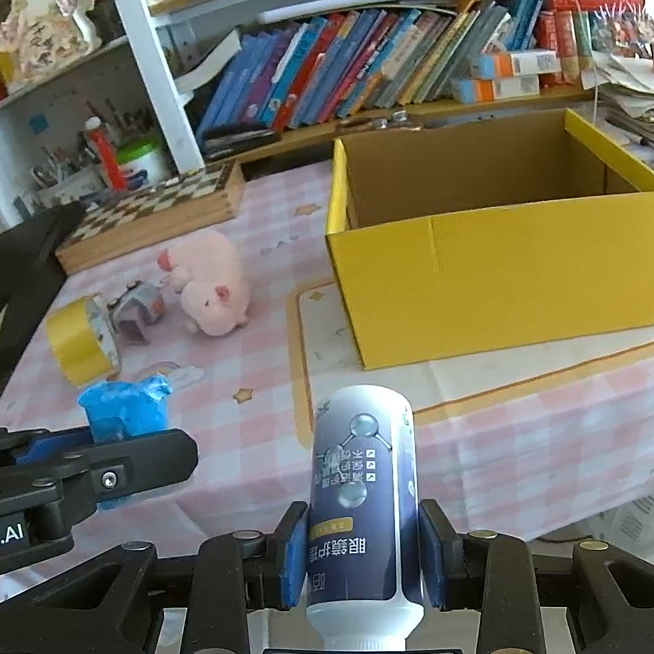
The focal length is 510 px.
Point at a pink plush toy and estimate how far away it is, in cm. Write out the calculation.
Pixel: (201, 264)
Endpoints: (180, 297), (242, 268)
Size in the image = sqrt((242 - 180)^2 + (297 - 268)^2) = 68 px
True size: about 6.2 cm
Distance from the camera = focal length * true size / size in the image = 510 * 6.2 / 68 = 46.5 cm
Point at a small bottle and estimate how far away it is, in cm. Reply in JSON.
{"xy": [364, 603], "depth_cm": 11.0}
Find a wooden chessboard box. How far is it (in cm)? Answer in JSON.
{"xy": [206, 197], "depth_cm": 63.4}
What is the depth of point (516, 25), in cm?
69.7
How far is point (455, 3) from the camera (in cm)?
68.0
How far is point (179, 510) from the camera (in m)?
0.348
